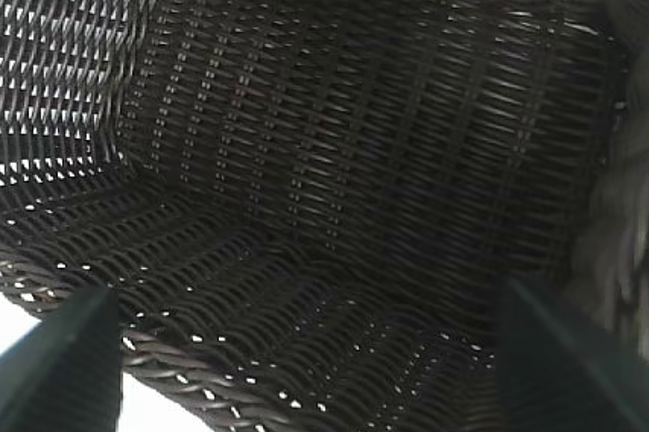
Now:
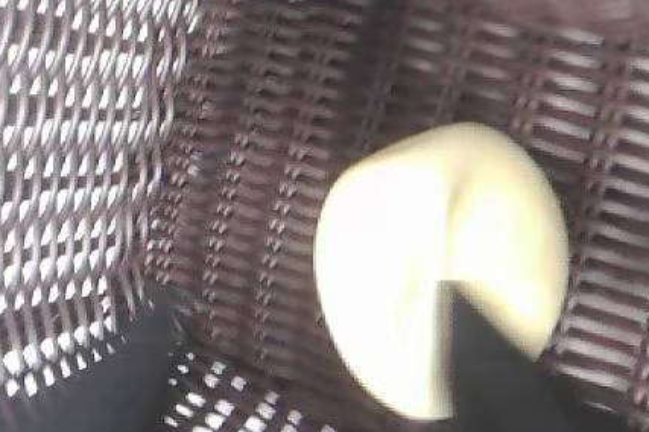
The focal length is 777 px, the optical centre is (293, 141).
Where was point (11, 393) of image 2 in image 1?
[25, 180]
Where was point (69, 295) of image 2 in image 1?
[66, 135]
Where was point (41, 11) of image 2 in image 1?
out of view
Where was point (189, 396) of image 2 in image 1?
[137, 199]
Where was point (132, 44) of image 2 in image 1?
out of view
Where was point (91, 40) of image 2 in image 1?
out of view
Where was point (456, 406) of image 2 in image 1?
on the gripper
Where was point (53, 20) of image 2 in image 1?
out of view
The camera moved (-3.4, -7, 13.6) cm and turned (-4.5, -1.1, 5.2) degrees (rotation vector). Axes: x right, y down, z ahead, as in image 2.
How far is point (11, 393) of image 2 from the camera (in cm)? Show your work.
Same point in image 1: (25, 180)
Lens distortion: small
With the camera's turn undone = (25, 180) rotated by (4.5, 1.1, -5.2) degrees = (44, 142)
Shift in y = 142 - 393 = -251 px
Pixels from centre = 142 - 141 = 1 px
Depth = (focal length * move down - pixels from centre * move ahead) / shift = (777 * (-7) - 1 * 13.6) / (-251) = (-5439 - 13.6) / (-251) = -5452.6 / (-251) = 21.7 cm
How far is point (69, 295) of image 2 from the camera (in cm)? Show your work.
Same point in image 1: (66, 135)
Lens distortion: small
With the camera's turn undone = (66, 135) rotated by (4.5, 1.1, -5.2) degrees = (79, 94)
Shift in y = 94 - 295 = -201 px
Pixels from centre = 94 - 141 = -47 px
Depth = (focal length * move down - pixels from centre * move ahead) / shift = (777 * (-7) - (-47) * 13.6) / (-201) = (-5439 - (-639.2)) / (-201) = -4799.8 / (-201) = 23.9 cm
